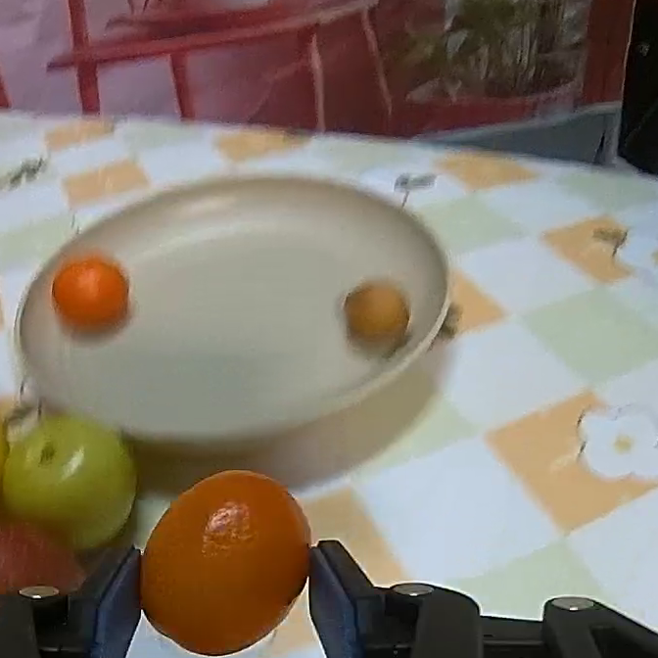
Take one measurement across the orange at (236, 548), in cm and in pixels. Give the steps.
Real span ≈ 3.9 cm
Endpoints: (171, 641), (282, 485)
Apparent span = √((282 - 171)² + (641 - 485)²) = 191 px
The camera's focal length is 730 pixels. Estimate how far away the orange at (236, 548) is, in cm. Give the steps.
Depth = focal length · real span / apparent span = 730 · 3.9 / 191 = 14.9 cm
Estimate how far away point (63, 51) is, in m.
0.861
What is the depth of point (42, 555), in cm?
20.0
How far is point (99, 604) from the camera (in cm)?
10.6
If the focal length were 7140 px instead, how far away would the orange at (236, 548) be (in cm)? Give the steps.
Depth = focal length · real span / apparent span = 7140 · 3.9 / 191 = 145.8 cm
